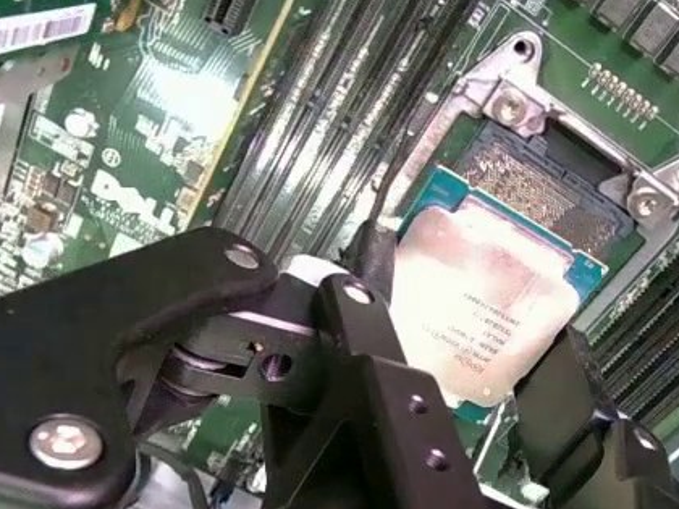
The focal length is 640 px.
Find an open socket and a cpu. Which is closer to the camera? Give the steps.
Open socket: at (537, 176), depth ≈ 17.7 cm
Cpu: at (503, 281), depth ≈ 14.7 cm
Depths: 14.7 < 17.7
Closer: cpu
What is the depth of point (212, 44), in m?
0.168
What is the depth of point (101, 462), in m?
0.063
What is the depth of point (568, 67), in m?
0.165
